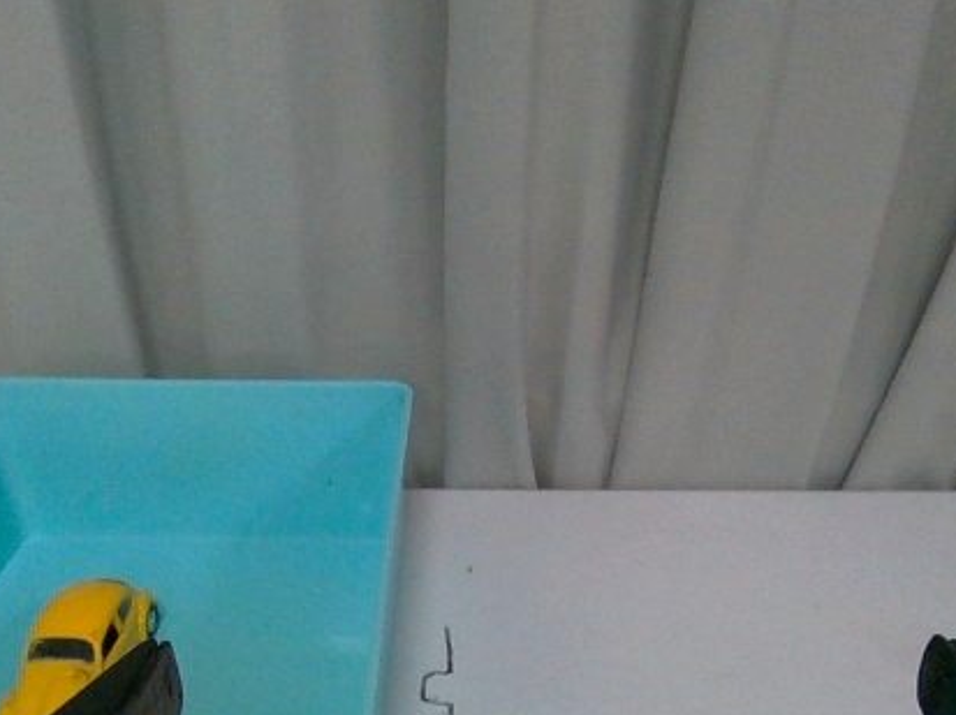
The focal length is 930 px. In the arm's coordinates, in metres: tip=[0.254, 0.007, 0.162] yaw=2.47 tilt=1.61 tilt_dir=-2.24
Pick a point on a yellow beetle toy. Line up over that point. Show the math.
Yellow beetle toy: pixel (75, 649)
Spot straight below the gripper: below the picture
Offset right in the picture ~ -0.173 m
Offset up in the picture ~ 0.245 m
Picture right, in the arm's axes = (cos(yaw), sin(yaw)) = (cos(2.47), sin(2.47)) = (-0.783, 0.622)
Picture up, in the arm's axes = (-sin(yaw), cos(yaw)) = (-0.622, -0.783)
Move = offset right * picture right + offset up * picture up = -0.173 * (-0.783, 0.622) + 0.245 * (-0.622, -0.783) = (-0.017, -0.299) m
Target = tip + move = (0.254, 0.007) + (-0.017, -0.299) = (0.237, -0.292) m
Distance to move = sqrt((-0.017)**2 + (-0.299)**2) = 0.299 m
Lined up to begin with (within 0.02 m)? 0.299 >= 0.02, so no
